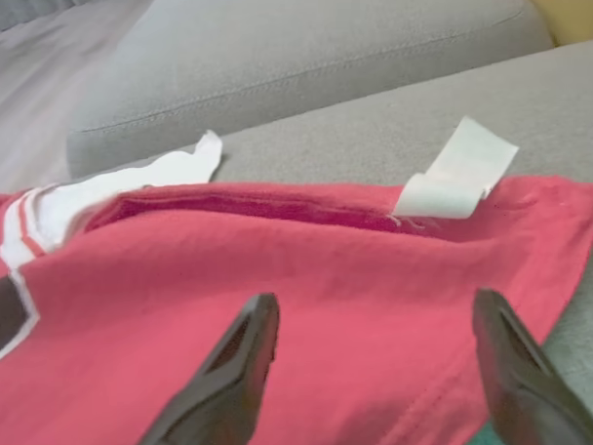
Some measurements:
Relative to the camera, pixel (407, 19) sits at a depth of 50 cm.
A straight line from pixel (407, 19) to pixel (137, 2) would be 280 cm long.
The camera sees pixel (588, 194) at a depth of 16 cm.
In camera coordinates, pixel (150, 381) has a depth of 15 cm.
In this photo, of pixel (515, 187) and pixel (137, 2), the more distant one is pixel (137, 2).
